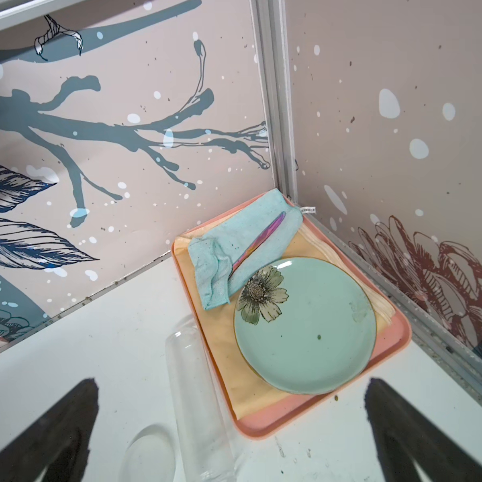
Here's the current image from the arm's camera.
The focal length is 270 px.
**Question:** Do you know how wide the teal plate is?
A) 362 millimetres
B) 194 millimetres
C) 676 millimetres
**Answer:** B

**Question:** The teal plate is how far from the camera?
A) 392 millimetres
B) 684 millimetres
**Answer:** A

**Question:** What's the depth to the pink tray?
A) 336 millimetres
B) 183 millimetres
**Answer:** A

